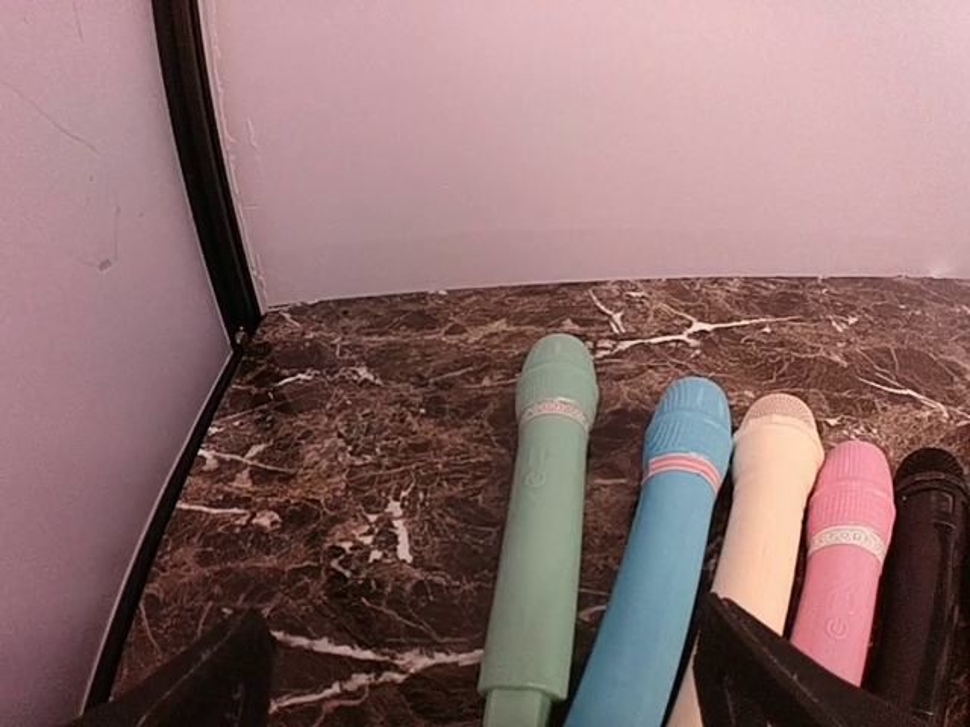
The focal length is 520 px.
What's the sideways correction so the jaws line up with the pink microphone located at <851, 506>? In centimetres, please. Round it. With respect to the gripper tips, the lateral displacement of the pink microphone located at <851, 506> is 16 centimeters right.
would 4 centimeters of forward travel leave the gripper short of the pink microphone located at <851, 506>
Return a boolean. True
